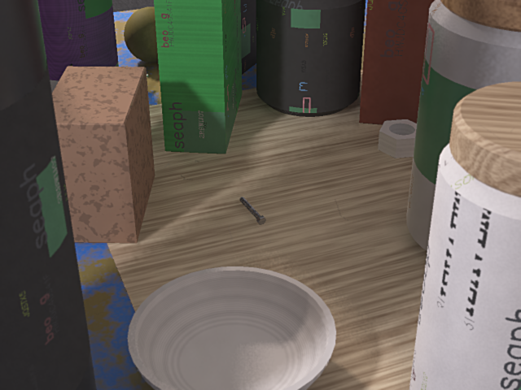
At what distance from the camera does the bowl at (232, 332) appear?
0.368 metres
At what distance from the camera does the nut at (397, 138) appear?
0.505 metres
At what distance from the camera does the bolt at (253, 211) appear?
0.454 metres
At what distance from the camera does the surface at (133, 165) appear?
0.422 metres
